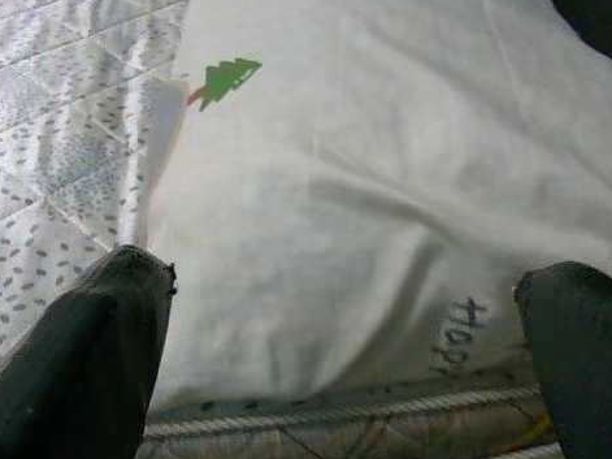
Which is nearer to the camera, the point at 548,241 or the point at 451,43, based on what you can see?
the point at 548,241

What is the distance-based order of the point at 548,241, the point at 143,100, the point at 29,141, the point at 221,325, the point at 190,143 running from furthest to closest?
the point at 143,100 → the point at 29,141 → the point at 190,143 → the point at 221,325 → the point at 548,241

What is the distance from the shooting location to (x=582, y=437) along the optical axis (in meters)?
0.081

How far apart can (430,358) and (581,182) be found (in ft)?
0.398

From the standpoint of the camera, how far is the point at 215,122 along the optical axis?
322 mm

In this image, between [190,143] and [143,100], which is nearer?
[190,143]

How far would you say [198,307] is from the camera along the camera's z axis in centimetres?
28.9

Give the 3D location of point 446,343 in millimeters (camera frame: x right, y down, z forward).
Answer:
(78, 63, 291)

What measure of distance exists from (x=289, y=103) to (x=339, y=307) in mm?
118

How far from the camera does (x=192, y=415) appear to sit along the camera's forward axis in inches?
12.35

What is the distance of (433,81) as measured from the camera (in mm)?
294

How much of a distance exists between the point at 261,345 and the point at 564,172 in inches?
6.97

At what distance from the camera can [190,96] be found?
359 millimetres

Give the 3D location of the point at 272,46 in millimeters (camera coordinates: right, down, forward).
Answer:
(-21, -114, 337)

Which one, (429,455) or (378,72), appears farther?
(429,455)

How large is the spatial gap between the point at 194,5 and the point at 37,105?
208 mm

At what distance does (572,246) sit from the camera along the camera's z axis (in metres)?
0.252

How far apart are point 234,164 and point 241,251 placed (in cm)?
5.0

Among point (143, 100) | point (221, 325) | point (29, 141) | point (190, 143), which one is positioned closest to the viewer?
point (221, 325)

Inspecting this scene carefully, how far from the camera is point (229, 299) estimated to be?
0.284 metres

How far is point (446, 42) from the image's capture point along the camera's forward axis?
12.37 inches

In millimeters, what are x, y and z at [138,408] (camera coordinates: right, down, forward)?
(-27, 28, 83)

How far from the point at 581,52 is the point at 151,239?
28.4cm
